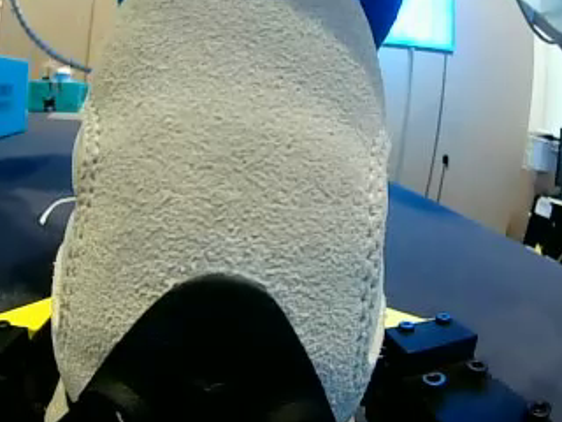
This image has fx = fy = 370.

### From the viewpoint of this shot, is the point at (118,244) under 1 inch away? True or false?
false

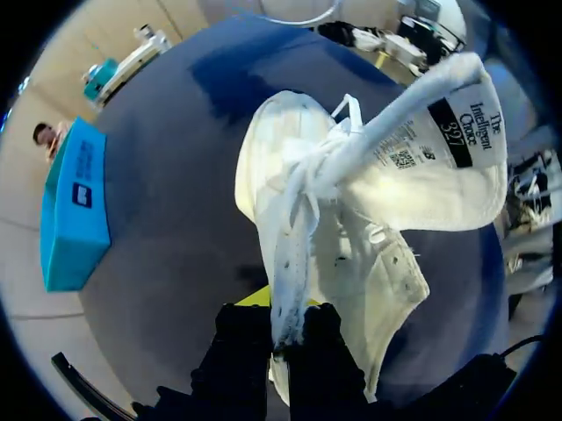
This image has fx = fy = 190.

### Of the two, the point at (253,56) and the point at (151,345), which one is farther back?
the point at (253,56)

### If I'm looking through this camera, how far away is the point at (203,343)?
8.0 inches

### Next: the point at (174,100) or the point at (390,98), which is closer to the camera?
the point at (390,98)

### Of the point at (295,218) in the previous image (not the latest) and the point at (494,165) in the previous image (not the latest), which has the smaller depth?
the point at (295,218) in the previous image (not the latest)

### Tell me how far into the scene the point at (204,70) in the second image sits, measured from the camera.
12.1 inches

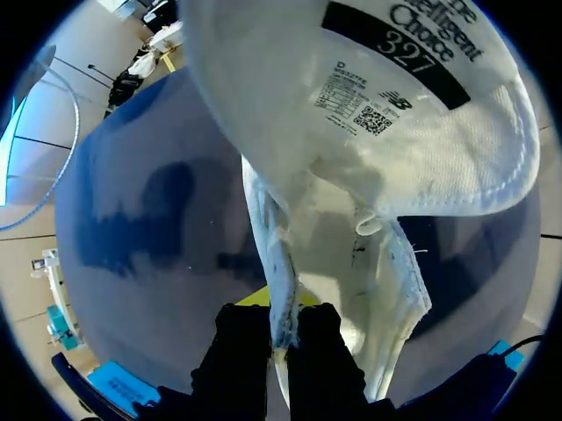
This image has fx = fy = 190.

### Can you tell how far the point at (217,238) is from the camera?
7.3 inches

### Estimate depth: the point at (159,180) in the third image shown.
7.8 inches

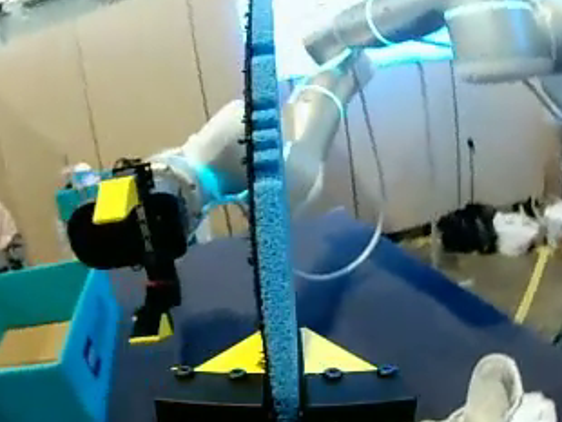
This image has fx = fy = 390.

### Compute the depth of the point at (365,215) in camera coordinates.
96.7 inches

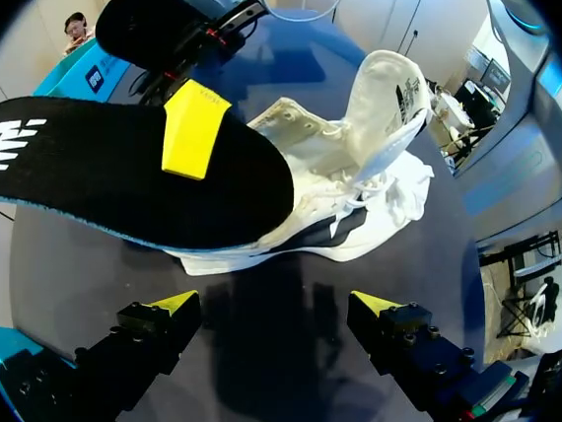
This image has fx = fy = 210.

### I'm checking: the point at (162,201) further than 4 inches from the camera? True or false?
false

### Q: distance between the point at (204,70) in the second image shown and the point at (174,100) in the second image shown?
4.0 inches

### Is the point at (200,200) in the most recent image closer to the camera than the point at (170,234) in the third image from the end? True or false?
true

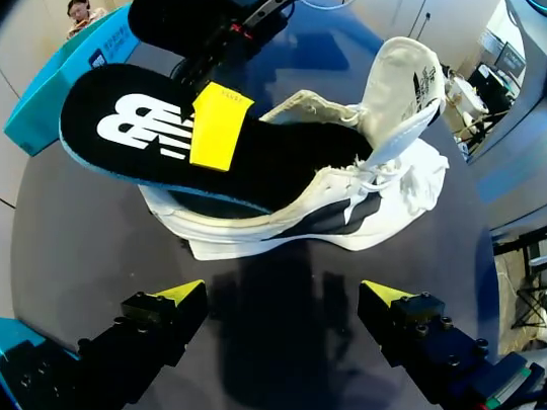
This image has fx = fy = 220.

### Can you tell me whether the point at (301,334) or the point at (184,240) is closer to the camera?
the point at (301,334)

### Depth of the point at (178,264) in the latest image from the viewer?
7.8 inches

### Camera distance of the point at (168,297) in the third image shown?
7.7 inches

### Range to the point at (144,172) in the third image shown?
7.9 inches

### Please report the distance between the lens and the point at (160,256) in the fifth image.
7.7 inches

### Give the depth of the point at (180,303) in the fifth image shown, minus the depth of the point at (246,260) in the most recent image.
-4.8 inches

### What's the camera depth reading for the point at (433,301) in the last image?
2.7 inches

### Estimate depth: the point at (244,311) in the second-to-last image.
7.2 inches

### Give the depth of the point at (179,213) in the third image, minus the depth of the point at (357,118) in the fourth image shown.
-80.7 inches

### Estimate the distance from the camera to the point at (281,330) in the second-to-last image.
7.0 inches

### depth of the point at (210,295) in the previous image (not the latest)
7.3 inches

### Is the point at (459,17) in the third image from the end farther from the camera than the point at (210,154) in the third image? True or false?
true

